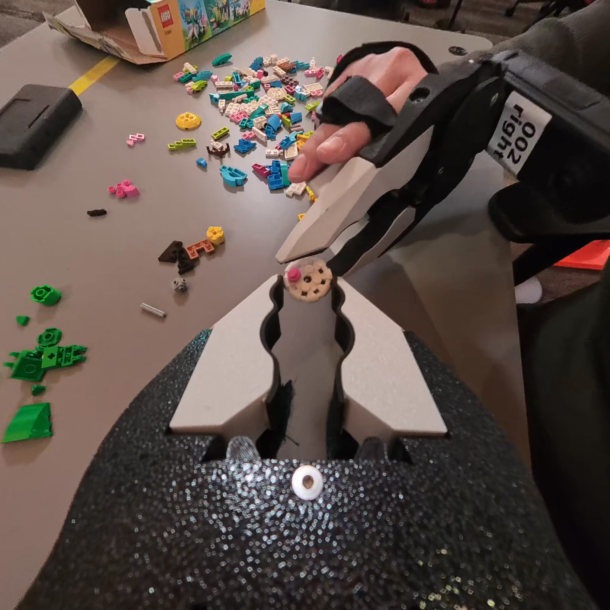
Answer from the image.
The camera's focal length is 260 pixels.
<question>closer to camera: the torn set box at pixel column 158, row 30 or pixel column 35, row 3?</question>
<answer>The torn set box at pixel column 158, row 30</answer>
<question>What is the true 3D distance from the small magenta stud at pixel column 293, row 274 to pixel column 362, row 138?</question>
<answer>7.9 centimeters</answer>
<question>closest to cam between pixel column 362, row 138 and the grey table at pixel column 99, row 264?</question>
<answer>Pixel column 362, row 138</answer>
